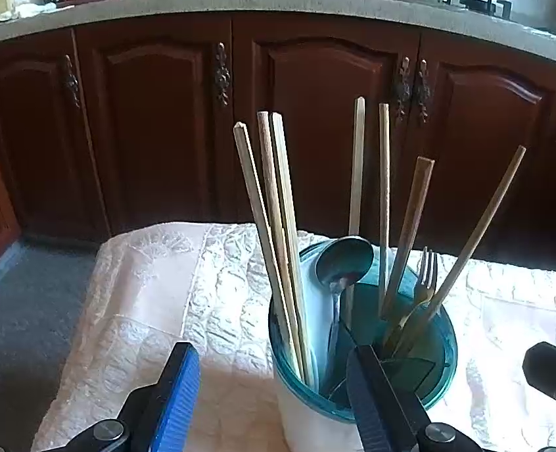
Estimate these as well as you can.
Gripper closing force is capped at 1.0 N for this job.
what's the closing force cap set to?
1.0 N
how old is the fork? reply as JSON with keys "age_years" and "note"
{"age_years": null, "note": "can't tell the fork's age from a photo"}
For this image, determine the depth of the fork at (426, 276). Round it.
26 centimeters from the camera.
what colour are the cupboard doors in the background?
They're dark reddish brown.
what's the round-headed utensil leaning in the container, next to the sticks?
It's a spoon.
